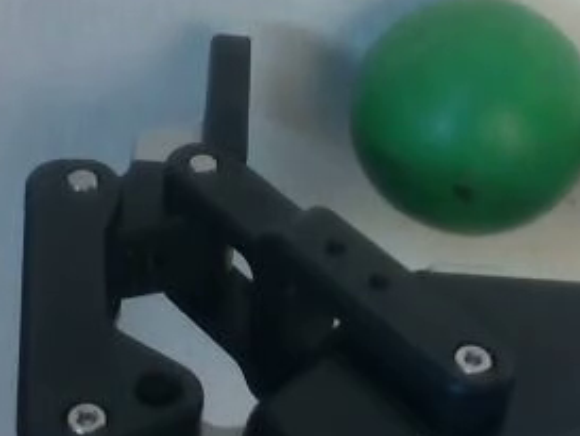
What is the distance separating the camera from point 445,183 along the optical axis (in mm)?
220

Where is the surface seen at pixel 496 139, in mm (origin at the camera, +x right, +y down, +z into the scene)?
(34, -13, 215)

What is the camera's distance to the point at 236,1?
249 mm

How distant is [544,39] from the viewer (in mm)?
222

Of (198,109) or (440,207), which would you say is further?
(198,109)

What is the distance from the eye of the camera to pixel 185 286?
0.609 feet

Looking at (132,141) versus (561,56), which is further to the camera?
(132,141)

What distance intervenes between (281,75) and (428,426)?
0.13 meters

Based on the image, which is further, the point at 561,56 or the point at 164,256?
the point at 561,56

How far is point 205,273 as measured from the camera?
184 mm

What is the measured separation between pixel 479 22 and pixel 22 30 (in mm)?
92

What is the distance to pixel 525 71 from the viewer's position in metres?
0.22

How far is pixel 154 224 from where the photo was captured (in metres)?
0.18

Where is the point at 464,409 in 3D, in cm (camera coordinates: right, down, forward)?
(1.8, 2.0, 13.3)

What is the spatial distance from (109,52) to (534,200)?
90 mm

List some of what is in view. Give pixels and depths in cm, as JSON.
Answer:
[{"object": "ball", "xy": [472, 111], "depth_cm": 21.4}]

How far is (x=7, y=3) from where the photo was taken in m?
0.25

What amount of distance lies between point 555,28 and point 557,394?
104mm
